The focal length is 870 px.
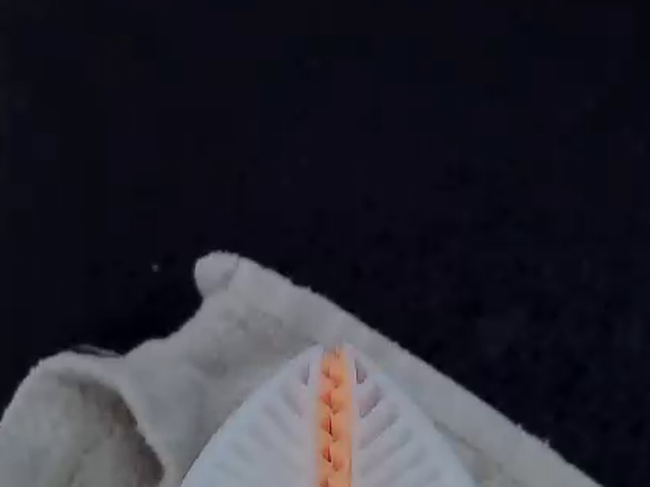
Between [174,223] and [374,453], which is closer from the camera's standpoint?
[374,453]

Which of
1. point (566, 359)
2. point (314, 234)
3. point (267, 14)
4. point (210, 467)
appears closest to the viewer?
point (210, 467)

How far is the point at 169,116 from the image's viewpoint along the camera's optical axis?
279mm

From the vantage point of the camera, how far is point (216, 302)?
196 millimetres

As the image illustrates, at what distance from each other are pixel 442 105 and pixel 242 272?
96 mm

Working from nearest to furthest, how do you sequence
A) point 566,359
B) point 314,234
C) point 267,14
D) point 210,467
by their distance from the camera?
point 210,467 → point 566,359 → point 314,234 → point 267,14

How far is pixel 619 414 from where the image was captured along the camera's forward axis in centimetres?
20.0

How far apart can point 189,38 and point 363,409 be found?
0.714 feet

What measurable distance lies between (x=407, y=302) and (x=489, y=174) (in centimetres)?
4.6

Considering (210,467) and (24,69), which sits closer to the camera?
(210,467)

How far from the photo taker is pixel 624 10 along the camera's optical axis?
267mm

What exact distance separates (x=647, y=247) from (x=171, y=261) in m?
0.136

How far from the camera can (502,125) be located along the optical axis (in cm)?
25.2

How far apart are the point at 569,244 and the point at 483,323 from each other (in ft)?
0.109

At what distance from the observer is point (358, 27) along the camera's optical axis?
0.284m

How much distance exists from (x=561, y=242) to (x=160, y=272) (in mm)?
114

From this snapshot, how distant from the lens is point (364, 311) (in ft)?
0.754

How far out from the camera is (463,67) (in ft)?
0.873

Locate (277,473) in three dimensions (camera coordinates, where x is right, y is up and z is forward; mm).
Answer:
(-6, -27, 99)

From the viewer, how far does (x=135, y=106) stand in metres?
0.285

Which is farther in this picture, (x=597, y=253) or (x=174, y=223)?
(x=174, y=223)

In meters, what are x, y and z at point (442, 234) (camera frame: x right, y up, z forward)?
(0.032, 0.002, 0.236)

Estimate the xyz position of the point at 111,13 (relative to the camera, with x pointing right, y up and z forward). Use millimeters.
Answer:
(-82, 88, 314)
